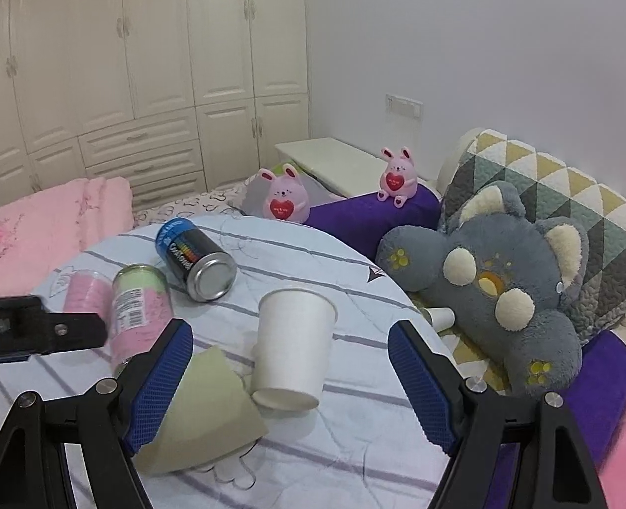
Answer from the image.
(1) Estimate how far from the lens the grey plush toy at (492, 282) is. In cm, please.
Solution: 60.6
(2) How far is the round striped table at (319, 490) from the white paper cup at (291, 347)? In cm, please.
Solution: 11.4
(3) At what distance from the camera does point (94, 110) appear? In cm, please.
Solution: 132.6
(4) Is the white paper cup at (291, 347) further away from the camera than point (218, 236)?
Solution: nope
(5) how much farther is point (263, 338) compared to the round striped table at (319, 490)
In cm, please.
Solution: 5.9
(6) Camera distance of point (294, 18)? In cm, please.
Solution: 157.5
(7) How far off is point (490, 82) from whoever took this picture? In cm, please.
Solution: 80.0
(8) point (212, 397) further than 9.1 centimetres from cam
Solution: yep
